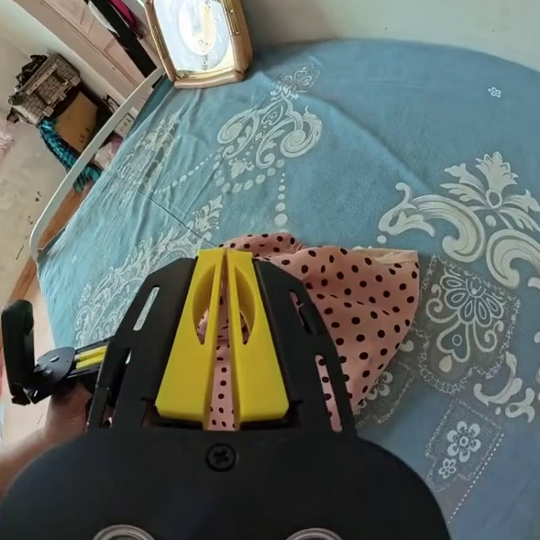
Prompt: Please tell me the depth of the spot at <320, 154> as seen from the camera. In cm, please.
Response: Approximately 43.8 centimeters.

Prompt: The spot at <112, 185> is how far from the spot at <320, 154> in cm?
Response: Approximately 75.2 centimeters.

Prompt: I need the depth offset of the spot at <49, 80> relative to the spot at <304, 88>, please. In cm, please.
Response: Approximately 77.3 centimeters.

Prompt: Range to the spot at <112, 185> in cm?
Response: Approximately 78.2 centimeters.

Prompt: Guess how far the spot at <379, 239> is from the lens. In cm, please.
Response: Approximately 34.3 centimeters.

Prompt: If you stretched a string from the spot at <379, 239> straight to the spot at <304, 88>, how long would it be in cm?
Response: Approximately 42.6 centimeters.

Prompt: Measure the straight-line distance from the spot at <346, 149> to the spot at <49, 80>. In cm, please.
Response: Approximately 261.8 centimeters.

